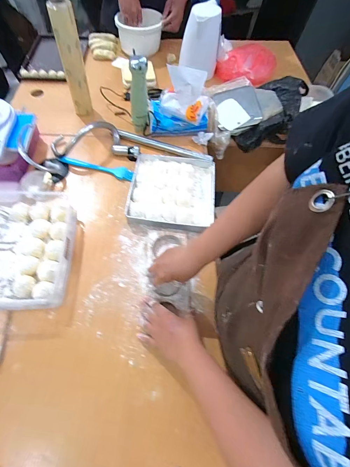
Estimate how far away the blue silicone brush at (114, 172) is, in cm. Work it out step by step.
Edges: (61, 161), (133, 174)
True size across the line of sight ≈ 22.5 cm
Size in pixels = √((133 - 61)² + (174 - 161)²) = 73 px
Focal length ≈ 240 px
Distance from the camera = focal length · true size / size in pixels = 240 · 22.5 / 73 = 74.0 cm
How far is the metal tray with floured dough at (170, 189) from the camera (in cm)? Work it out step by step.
Edges: (127, 195), (214, 195)
True size across the line of sight ≈ 24.7 cm
Size in pixels = 214 - 127 = 87 px
Distance from the camera = focal length · true size / size in pixels = 240 · 24.7 / 87 = 68.1 cm
